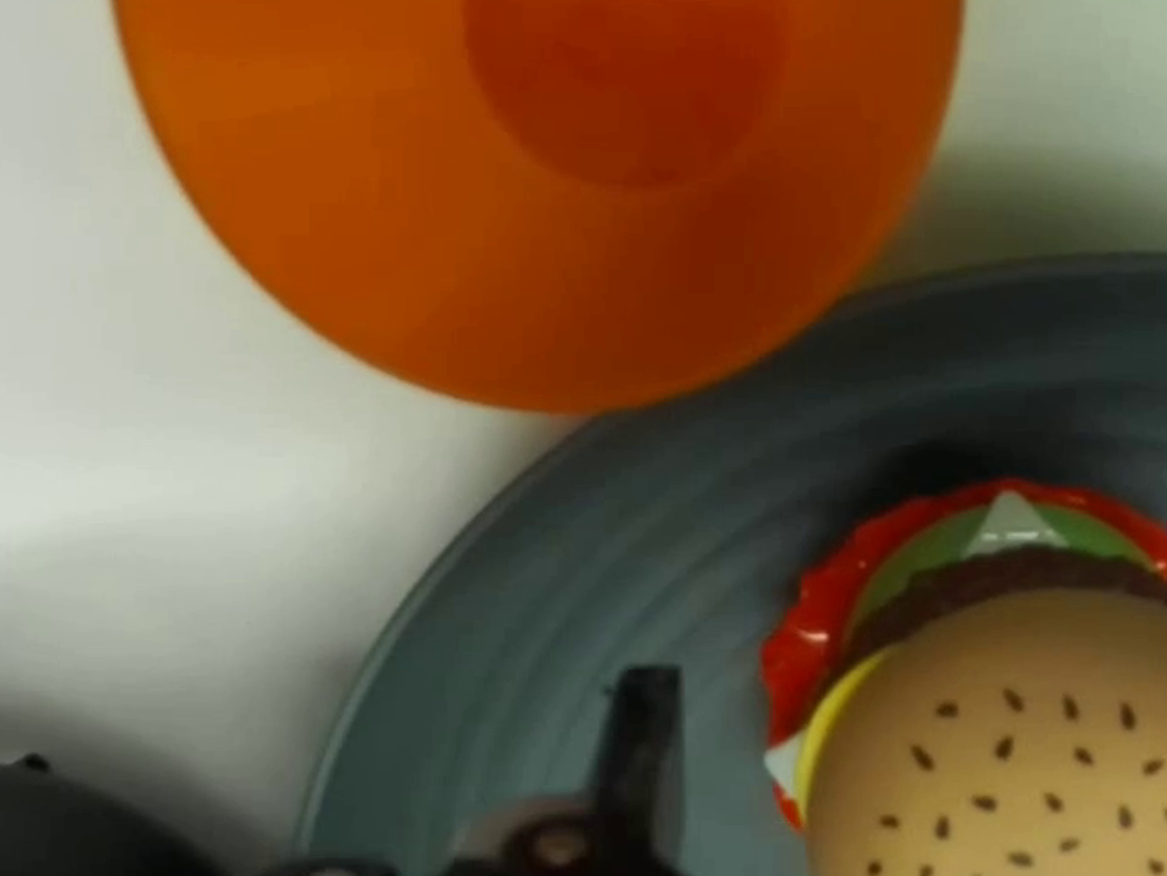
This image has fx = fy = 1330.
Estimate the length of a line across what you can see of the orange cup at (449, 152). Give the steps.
Physical size ≈ 7.2 cm
Edges: (163, 152), (932, 152)
Size in the image = 932 - 163 = 769 px
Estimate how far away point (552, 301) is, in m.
0.16
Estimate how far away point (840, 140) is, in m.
0.16
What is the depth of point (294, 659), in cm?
23.3
